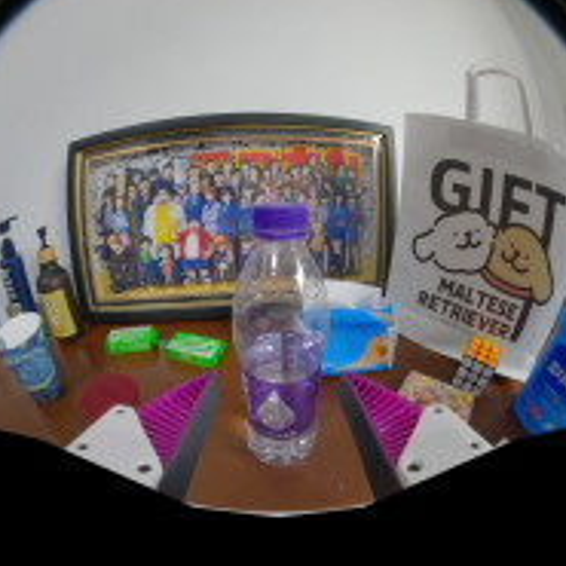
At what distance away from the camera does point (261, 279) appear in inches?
5.84

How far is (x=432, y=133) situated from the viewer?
27.7cm

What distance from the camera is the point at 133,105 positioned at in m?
0.359

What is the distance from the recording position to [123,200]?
1.244ft

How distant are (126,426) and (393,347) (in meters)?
0.316

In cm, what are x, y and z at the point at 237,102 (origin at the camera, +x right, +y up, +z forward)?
(-8.3, 32.9, 40.2)

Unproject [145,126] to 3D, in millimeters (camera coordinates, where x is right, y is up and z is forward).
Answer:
(-222, 250, 333)

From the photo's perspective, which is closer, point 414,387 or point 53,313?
point 414,387

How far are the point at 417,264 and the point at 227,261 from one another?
297mm

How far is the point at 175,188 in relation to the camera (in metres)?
0.392

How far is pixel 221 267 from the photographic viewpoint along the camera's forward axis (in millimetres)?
434

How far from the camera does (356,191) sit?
0.447 meters

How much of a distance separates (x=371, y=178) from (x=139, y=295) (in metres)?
0.465

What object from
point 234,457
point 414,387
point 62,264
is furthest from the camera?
point 62,264

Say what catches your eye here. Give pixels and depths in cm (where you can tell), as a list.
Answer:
- water bottle (279, 338)
- table (258, 484): 19.4 cm

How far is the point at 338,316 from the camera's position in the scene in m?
0.318

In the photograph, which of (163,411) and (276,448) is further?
(276,448)

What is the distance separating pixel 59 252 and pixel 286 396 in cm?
57.3
